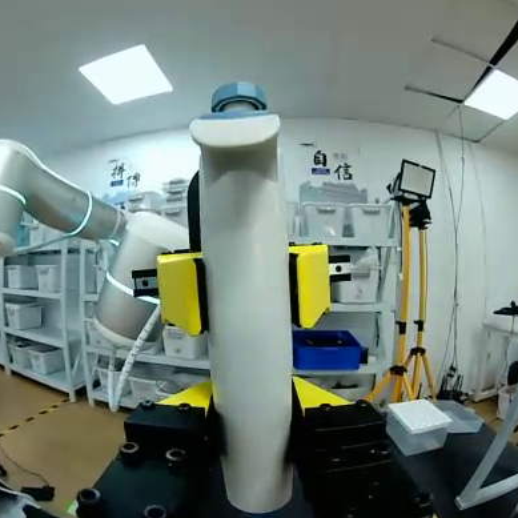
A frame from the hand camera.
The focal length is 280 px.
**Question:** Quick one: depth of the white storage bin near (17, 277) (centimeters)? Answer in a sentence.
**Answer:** The estimated depth of the white storage bin near (17, 277) from the camera is 207.8 centimetres.

